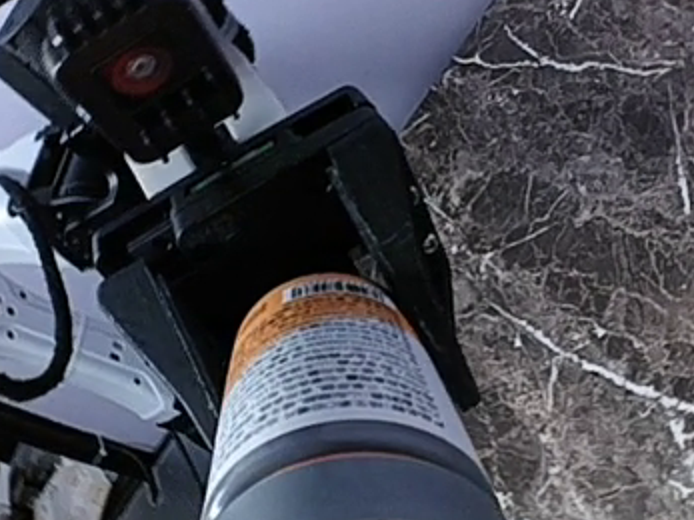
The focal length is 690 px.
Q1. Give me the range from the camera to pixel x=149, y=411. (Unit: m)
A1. 0.541

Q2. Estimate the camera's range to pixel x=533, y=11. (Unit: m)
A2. 0.643

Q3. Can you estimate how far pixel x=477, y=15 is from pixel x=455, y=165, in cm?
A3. 23.3

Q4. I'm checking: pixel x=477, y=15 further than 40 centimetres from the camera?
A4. Yes.

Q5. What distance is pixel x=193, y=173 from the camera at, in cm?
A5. 21.2

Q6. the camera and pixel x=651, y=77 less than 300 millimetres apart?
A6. No.

